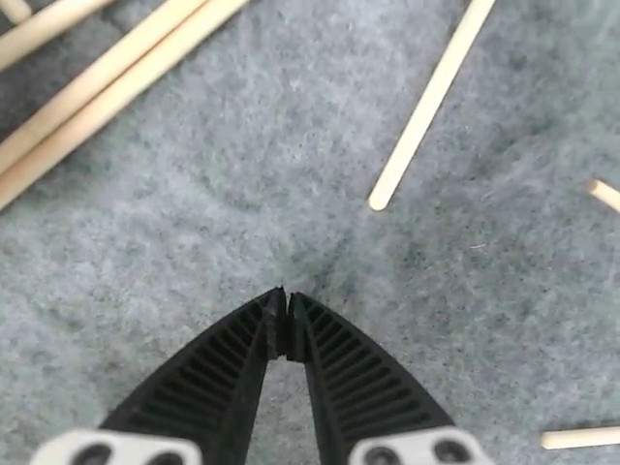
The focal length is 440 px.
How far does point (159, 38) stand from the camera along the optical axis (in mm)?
110

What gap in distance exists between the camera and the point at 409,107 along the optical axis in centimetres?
12.7

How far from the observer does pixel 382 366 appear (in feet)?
0.32

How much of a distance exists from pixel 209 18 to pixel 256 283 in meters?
0.07

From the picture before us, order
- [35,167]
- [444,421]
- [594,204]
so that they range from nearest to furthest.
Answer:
[444,421] → [35,167] → [594,204]

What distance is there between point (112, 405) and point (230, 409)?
0.07 metres

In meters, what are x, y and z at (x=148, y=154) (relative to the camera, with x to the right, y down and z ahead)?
(-0.046, -0.021, 0.119)

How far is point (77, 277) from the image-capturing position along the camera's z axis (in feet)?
0.40

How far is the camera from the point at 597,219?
14.2 centimetres

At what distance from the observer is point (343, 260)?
13.3cm

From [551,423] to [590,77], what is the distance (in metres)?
0.12

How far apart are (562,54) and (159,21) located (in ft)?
0.37

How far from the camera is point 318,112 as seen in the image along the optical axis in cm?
12.4

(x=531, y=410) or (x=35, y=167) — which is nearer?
(x=35, y=167)

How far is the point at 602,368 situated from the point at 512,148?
87 millimetres

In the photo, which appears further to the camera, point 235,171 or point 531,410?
point 531,410

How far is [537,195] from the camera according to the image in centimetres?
13.8

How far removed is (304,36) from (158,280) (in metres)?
0.08

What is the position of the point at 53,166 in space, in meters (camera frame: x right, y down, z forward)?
(-0.070, -0.018, 0.116)

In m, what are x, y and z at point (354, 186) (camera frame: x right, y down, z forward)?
(0.010, -0.014, 0.129)

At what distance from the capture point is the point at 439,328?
14.3 centimetres

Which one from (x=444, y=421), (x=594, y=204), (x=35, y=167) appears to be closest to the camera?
(x=444, y=421)
